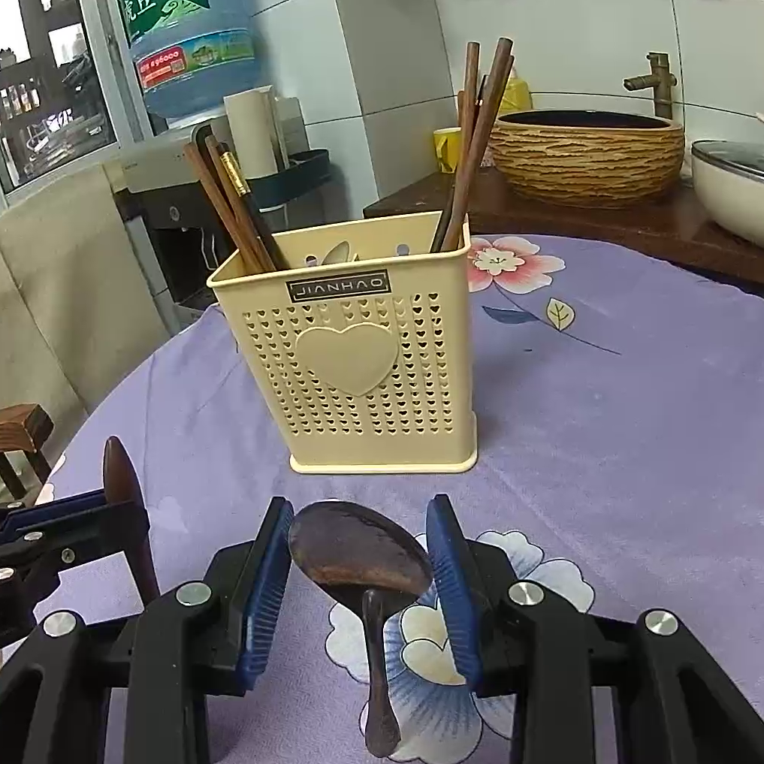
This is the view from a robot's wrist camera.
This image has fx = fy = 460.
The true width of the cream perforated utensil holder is 13.1 cm.
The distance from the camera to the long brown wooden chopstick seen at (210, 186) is 25.9 cm.
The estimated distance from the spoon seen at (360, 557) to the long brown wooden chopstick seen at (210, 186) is 24.7 cm.
